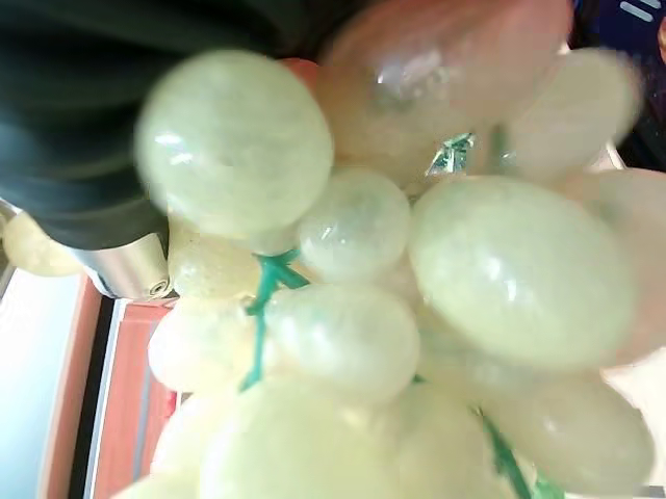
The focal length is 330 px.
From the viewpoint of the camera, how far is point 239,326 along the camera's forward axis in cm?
8.0

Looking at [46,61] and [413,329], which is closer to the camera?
[46,61]

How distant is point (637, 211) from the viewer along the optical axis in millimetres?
63

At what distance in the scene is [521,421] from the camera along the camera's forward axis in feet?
0.220

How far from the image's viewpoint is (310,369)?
70 mm

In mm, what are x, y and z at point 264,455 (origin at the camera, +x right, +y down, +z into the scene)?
(-10, 35, 60)

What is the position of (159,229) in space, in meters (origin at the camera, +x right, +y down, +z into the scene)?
(-0.036, -0.008, 0.075)

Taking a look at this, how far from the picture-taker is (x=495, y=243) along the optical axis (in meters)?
0.059

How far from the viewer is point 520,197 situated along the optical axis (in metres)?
0.061

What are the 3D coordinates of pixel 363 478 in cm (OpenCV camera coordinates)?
(0.8, 4.1, 6.3)

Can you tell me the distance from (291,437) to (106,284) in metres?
0.058

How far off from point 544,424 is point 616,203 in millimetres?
46

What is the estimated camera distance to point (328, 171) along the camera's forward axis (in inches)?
2.50

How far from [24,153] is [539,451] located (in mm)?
106

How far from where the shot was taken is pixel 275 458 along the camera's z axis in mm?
60

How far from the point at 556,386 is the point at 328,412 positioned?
44 millimetres

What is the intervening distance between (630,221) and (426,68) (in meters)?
0.048

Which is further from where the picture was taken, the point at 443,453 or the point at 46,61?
the point at 443,453

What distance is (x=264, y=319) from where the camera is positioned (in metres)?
0.078

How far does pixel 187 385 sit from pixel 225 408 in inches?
0.46

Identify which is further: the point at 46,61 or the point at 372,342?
the point at 372,342
